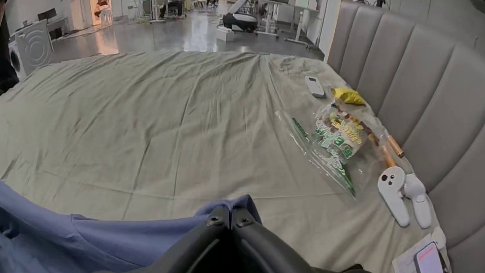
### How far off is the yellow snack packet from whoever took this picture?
54.2 cm

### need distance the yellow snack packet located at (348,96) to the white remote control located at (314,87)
12.3 cm

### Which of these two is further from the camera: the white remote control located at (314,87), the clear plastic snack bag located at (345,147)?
The white remote control

